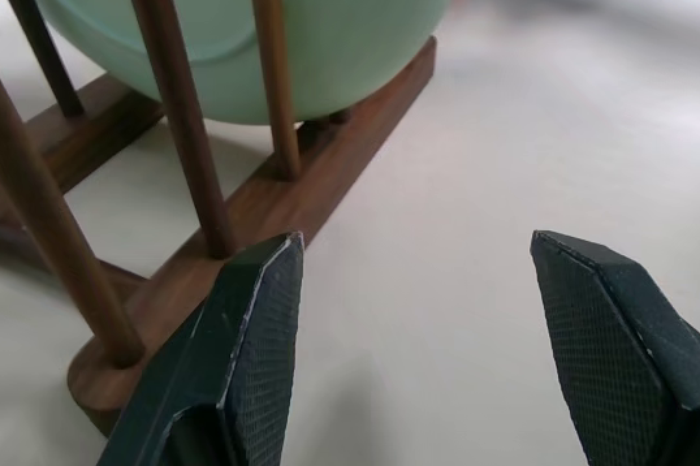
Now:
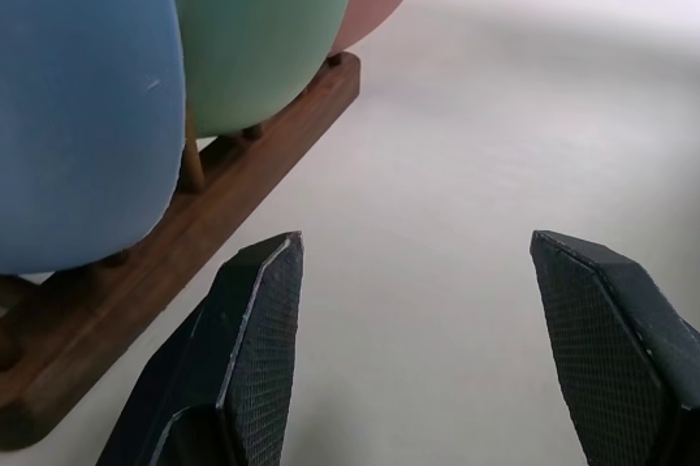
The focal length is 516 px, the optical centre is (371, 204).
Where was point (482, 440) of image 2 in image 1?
hidden
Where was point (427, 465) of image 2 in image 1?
[526, 453]
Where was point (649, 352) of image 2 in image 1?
on the gripper
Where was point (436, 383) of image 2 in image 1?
[527, 366]
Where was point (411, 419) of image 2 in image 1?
[504, 404]
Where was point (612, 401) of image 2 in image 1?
on the gripper
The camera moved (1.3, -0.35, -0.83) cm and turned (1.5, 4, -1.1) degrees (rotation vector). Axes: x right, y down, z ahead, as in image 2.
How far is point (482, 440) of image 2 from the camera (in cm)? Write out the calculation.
In image 1: hidden, so can't triangulate
Estimated depth ≈ 13.5 cm
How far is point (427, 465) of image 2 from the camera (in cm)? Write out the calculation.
In image 1: (526, 453)
Lens distortion: small
Corrected for the turn = (526, 453) rotated by (-1.5, -4, 1.1) degrees = (484, 468)
Parallax in x = 484 − 427 = 57 px
Pixels from centre = 484 − 371 = 113 px
Depth = (focal length × move right − pixels from centre × move ahead) ÷ parallax = (516 × 1.3 − 113 × (-0.83)) ÷ 57 = (670.8 − (-93.79)) ÷ 57 = 764.59 ÷ 57 = 13.4 cm
